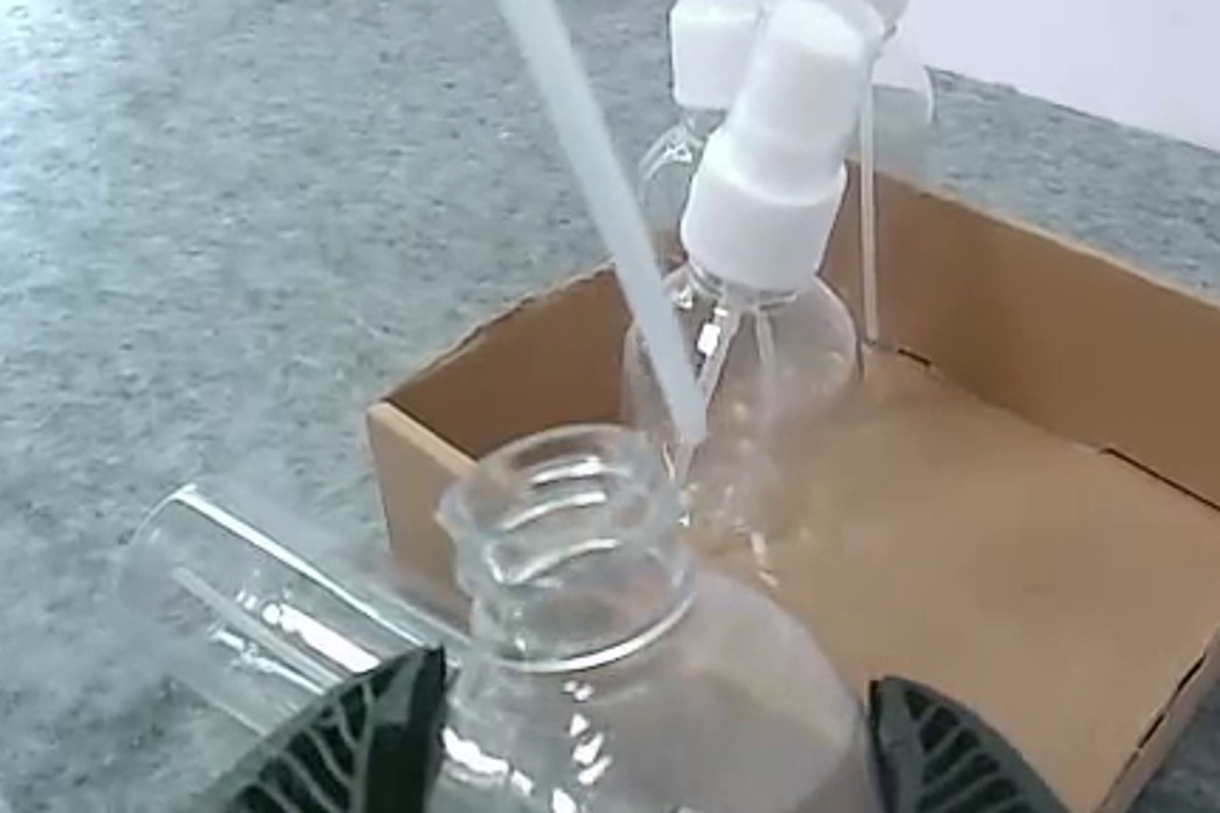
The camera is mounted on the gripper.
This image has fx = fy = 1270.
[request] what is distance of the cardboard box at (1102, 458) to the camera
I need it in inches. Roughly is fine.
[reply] ~13 inches
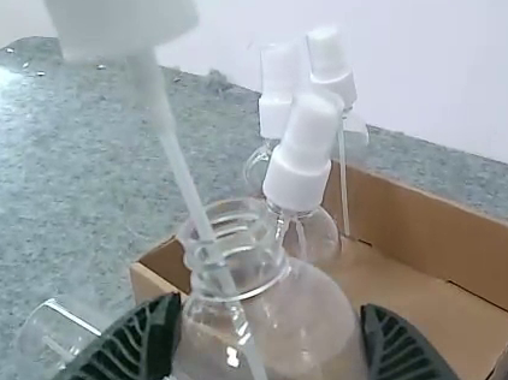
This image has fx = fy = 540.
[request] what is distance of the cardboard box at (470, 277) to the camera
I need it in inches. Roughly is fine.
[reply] ~12 inches
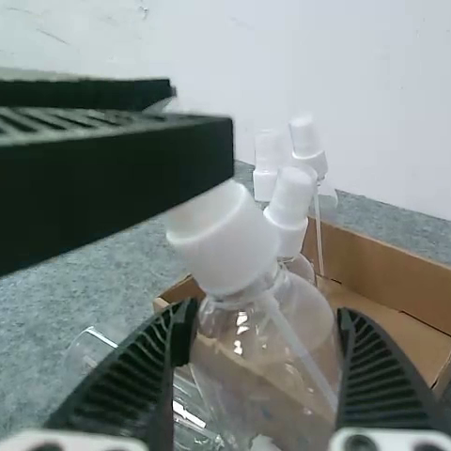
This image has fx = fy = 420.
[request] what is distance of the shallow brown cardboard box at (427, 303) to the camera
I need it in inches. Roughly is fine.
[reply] ~12 inches
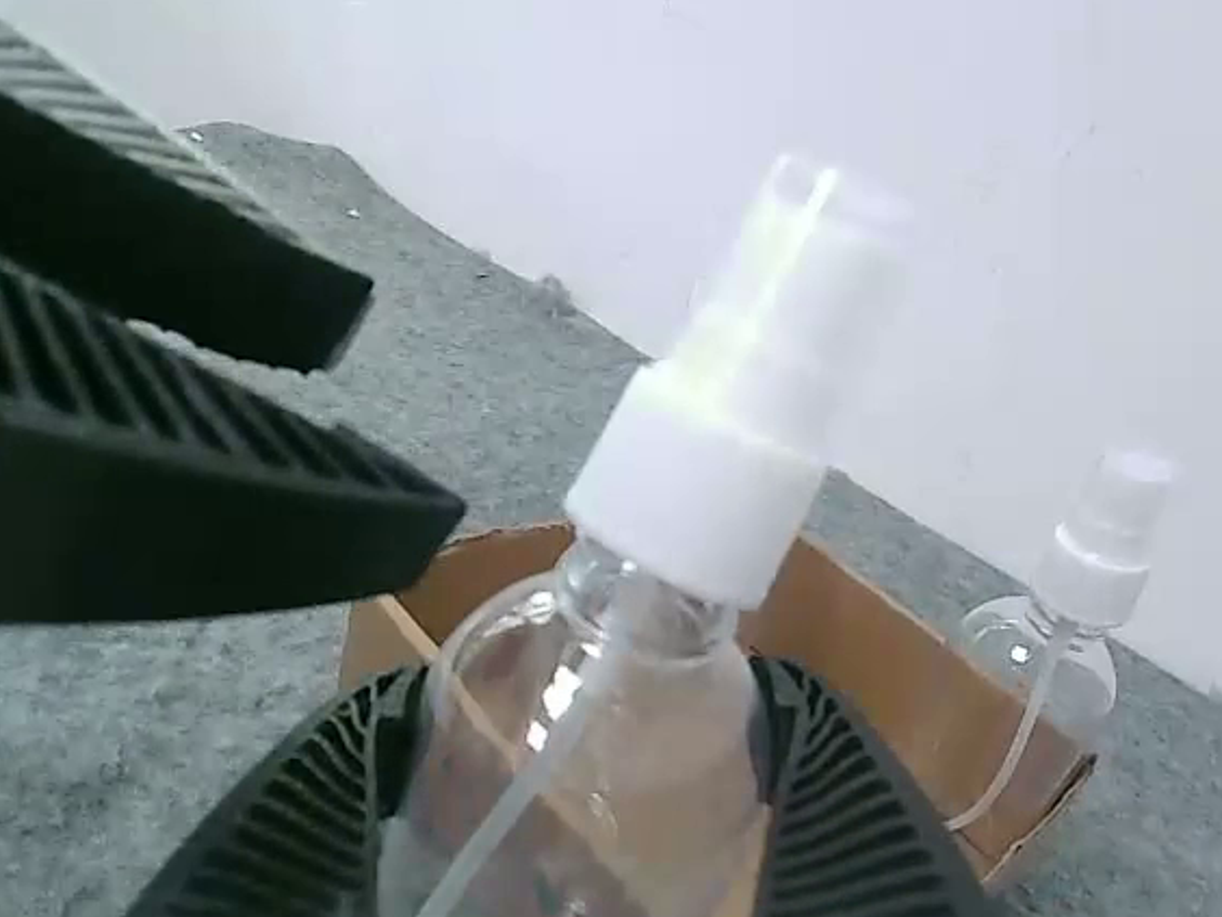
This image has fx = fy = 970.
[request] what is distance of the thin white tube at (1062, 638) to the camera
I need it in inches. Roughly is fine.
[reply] ~10 inches
